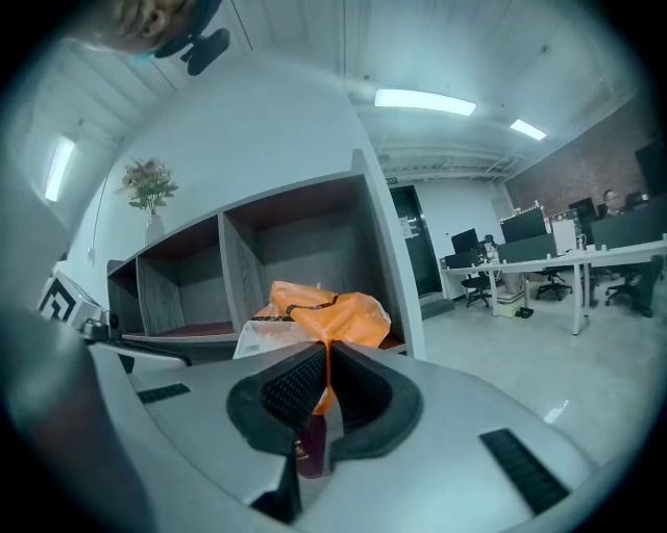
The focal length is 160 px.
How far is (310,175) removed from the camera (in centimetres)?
37.0

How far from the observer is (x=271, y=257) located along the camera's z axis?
14.02 inches

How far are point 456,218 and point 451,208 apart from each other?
25.1 cm

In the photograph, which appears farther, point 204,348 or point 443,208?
point 443,208

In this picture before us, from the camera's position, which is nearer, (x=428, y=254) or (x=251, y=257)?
(x=251, y=257)

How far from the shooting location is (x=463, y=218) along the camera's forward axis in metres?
3.00

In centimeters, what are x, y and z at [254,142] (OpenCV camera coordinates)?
(-24.2, -38.3, 38.7)

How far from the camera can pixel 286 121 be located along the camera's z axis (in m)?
0.39

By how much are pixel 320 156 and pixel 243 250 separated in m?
0.31

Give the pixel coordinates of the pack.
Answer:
(323,311)

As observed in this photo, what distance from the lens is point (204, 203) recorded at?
374 mm

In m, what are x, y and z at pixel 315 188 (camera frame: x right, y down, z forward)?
(-0.029, -0.126, 0.245)

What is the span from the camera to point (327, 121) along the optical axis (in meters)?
0.39

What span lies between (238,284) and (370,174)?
286 mm

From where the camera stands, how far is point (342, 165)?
14.54 inches

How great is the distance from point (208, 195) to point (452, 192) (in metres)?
4.52

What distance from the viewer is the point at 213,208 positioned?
0.37m

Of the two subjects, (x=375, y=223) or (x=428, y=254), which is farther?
(x=428, y=254)

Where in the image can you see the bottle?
[310, 447]
